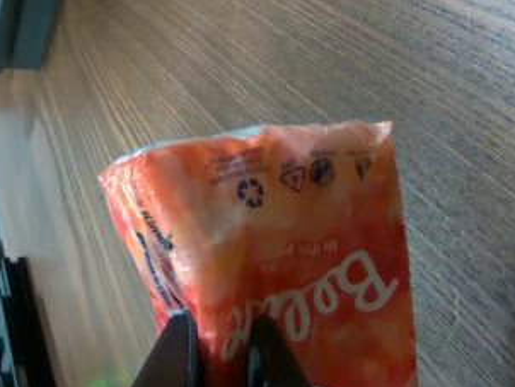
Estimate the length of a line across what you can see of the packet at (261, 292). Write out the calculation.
Real size ≈ 4.6 cm
Edges: (153, 303), (410, 279)
Apparent size = √((410 − 153)² + (303 − 279)²) = 258 px
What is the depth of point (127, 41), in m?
0.334
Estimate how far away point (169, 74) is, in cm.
28.1
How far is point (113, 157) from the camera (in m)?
0.338
